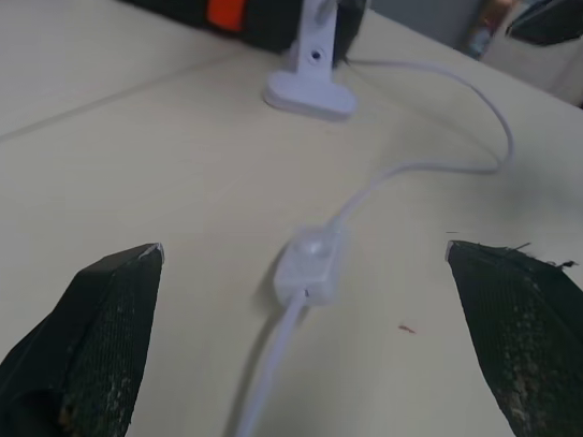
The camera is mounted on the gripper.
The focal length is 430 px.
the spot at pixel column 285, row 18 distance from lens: 38.3 centimeters.
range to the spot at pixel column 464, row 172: 34.3 centimeters.
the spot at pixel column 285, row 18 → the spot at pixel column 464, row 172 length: 20.8 centimeters.
